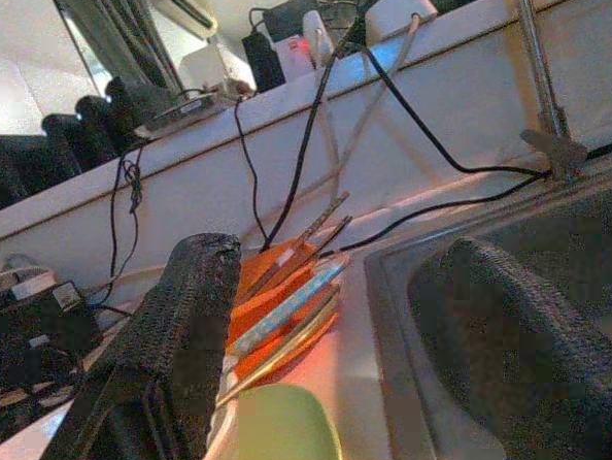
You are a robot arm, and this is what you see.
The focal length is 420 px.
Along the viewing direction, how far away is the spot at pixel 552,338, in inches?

Around 2.6 inches.

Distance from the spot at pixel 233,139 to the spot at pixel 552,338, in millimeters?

Roughly 514 millimeters in a straight line.

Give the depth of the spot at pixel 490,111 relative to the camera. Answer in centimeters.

The camera is 51.3 centimeters from the spot at pixel 490,111.

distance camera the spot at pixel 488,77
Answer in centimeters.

It's roughly 50.3 centimeters from the lens.

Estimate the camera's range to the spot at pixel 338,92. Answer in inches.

That's 20.3 inches.

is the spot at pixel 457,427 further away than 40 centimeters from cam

no

